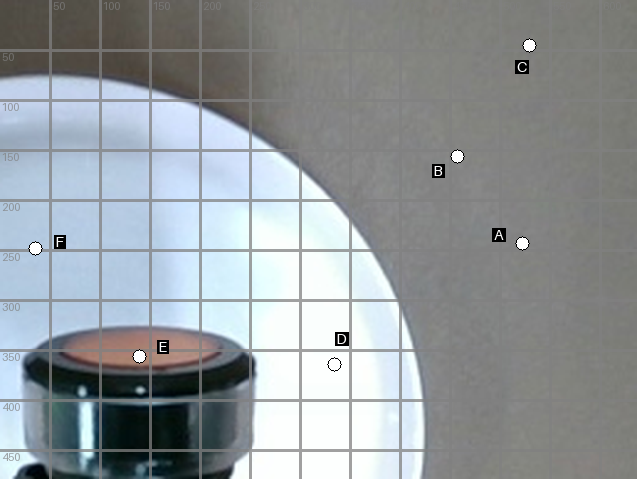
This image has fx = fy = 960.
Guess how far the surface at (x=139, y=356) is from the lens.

That's 14.2 cm.

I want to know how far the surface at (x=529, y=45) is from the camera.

Somewhere near 25.2 cm.

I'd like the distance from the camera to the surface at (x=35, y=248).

Around 23.8 cm.

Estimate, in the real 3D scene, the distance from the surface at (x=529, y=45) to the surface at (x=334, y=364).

It's about 9.4 cm.

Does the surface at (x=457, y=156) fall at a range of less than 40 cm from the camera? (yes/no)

Yes.

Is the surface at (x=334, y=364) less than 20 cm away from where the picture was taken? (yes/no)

No.

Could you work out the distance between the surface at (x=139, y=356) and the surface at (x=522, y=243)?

About 14.3 cm apart.

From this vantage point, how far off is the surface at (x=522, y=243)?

About 26.0 cm.

